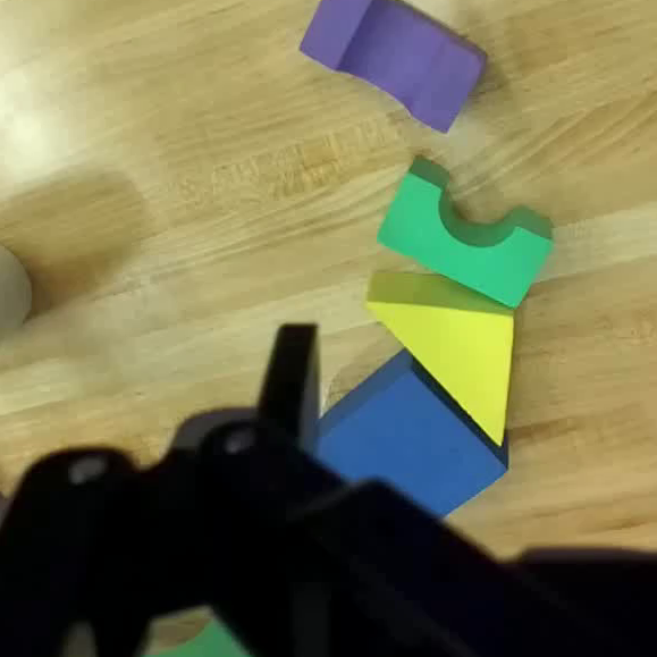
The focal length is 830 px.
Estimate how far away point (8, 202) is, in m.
0.45
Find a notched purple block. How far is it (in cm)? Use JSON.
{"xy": [395, 51], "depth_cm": 37.2}
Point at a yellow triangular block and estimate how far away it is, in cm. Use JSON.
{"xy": [470, 343], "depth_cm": 39.9}
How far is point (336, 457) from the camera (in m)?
0.43
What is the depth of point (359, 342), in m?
0.45
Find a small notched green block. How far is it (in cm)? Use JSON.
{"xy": [463, 261], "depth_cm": 38.6}
